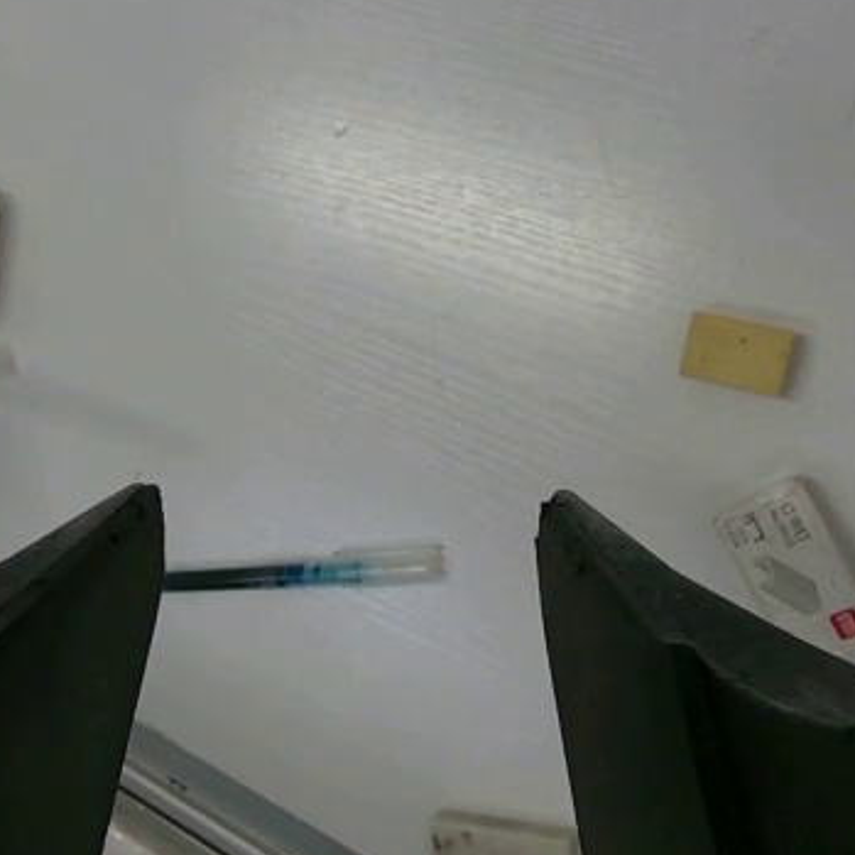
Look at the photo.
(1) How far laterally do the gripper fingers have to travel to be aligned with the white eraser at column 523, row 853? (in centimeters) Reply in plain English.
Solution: Measured sideways from the fingers, the position of the white eraser at column 523, row 853 is 5.7 centimeters to the right.
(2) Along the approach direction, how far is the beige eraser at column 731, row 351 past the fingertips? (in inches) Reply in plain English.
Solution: The beige eraser at column 731, row 351 lies ahead of the gripper tips, along the gripper axis, by 5.0 inches.
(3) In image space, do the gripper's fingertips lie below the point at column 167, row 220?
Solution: Yes.
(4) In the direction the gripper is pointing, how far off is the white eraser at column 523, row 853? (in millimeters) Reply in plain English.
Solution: Only counting the approach direction, the white eraser at column 523, row 853 is forward of the fingertip plane by 15 millimeters.
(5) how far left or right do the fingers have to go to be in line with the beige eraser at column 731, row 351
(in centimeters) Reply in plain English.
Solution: The lateral move that lines the hand up with the beige eraser at column 731, row 351 is 11.7 centimeters to the right.
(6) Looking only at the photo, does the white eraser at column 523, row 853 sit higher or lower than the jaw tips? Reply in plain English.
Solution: The white eraser at column 523, row 853 is lower in the photo.
